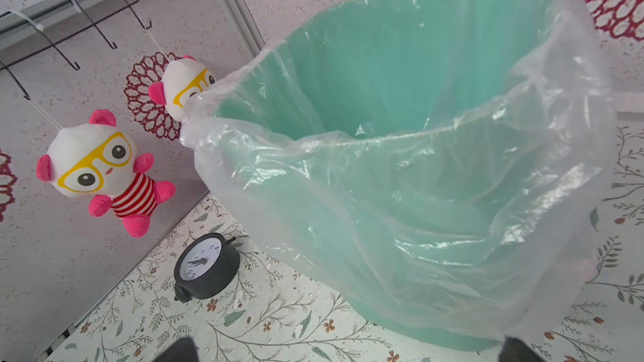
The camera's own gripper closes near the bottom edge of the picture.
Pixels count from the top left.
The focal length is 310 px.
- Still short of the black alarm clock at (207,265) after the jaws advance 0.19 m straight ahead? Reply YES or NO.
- YES.
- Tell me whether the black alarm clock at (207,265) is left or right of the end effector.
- Left.
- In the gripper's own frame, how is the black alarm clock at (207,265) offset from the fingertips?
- Left by 0.217 m, down by 0.224 m and forward by 0.299 m.
